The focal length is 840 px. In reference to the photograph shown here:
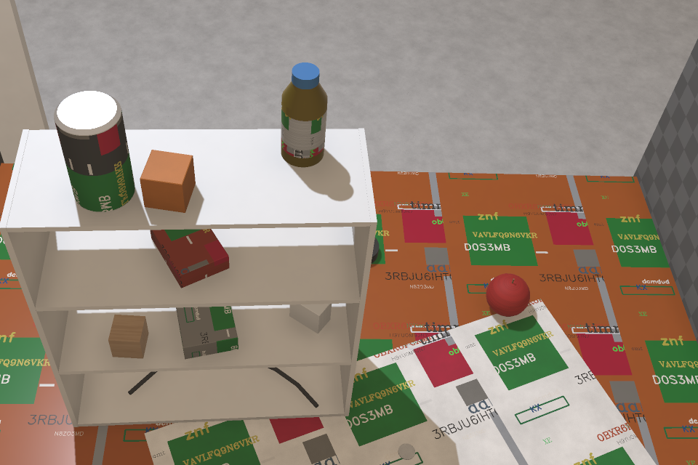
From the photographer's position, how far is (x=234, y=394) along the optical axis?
127.8cm

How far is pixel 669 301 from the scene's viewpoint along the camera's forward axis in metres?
1.465

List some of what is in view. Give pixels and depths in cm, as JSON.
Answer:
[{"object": "coin", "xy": [406, 451], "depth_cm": 124.3}, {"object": "box", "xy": [190, 253], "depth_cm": 104.2}]

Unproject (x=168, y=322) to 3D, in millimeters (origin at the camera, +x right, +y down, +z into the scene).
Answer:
(-253, 127, 1180)

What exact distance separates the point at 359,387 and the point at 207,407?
0.234 m

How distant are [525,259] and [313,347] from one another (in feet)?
1.664

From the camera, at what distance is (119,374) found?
1.287m

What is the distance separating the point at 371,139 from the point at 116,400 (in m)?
1.661

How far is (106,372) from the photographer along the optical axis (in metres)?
1.128

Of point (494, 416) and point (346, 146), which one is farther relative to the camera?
point (494, 416)

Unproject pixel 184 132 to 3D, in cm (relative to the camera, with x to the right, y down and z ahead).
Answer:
(-19.7, -12.0, 100.9)

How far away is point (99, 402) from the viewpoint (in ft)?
4.115

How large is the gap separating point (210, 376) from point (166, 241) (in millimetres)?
322

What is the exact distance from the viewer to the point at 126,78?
287.5 centimetres

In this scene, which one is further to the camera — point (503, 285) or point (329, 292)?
point (503, 285)

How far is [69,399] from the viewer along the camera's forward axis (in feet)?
3.864

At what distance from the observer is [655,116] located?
2945 mm
